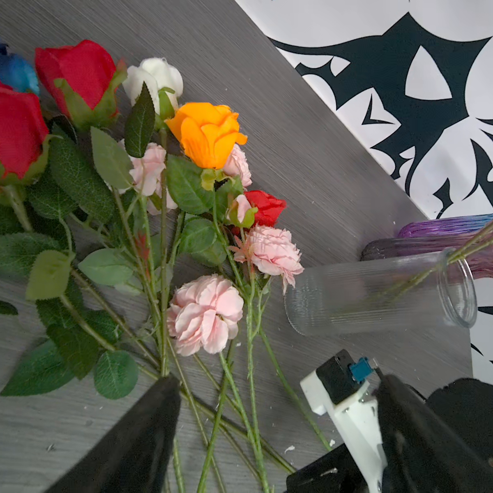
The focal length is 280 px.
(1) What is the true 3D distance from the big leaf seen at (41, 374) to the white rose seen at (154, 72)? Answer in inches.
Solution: 9.7 in
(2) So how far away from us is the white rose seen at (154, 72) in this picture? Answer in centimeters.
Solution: 25.4 cm
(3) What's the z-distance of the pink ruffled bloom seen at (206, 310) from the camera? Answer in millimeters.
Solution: 252 mm
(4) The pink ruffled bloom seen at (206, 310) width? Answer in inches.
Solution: 2.8 in
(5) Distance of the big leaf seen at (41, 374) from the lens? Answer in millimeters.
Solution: 197 mm
